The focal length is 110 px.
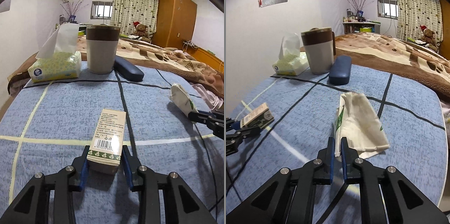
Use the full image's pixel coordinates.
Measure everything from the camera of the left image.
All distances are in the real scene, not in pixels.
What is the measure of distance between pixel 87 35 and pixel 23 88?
0.215 m

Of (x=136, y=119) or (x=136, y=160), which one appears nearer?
(x=136, y=160)

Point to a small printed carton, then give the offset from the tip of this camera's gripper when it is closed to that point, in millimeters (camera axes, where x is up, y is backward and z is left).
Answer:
(108, 136), offset (22, 24, -3)

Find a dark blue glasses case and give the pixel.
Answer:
(129, 68)

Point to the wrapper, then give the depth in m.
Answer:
(182,99), 0.170 m

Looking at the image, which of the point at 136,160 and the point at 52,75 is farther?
the point at 52,75

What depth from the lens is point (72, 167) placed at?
0.071 metres

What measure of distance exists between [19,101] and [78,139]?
178 mm

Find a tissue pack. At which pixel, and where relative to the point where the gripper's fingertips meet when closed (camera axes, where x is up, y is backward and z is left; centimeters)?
[56,67], offset (15.4, -8.5, 12.5)

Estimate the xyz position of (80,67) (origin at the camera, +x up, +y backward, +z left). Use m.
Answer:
(0.122, -0.261, 0.084)

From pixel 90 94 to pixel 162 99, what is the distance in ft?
0.527

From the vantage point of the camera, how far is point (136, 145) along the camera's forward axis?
13.8 centimetres

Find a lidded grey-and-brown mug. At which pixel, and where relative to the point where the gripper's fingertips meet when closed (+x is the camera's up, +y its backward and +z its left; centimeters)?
[101,49], offset (19.9, -9.9, 1.7)

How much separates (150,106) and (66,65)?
0.207 metres

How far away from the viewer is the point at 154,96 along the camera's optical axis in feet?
0.743

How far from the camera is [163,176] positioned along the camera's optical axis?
64 millimetres

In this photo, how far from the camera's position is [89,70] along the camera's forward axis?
0.910 feet

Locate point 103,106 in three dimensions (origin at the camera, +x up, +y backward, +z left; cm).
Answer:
(0.9, -18.3, 1.4)

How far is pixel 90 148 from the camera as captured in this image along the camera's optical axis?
0.092 meters

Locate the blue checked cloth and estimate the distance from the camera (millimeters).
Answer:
[66, 106], 173 millimeters

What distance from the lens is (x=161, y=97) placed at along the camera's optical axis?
0.759ft

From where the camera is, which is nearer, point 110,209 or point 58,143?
point 110,209

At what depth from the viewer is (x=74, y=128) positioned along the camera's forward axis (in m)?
0.146
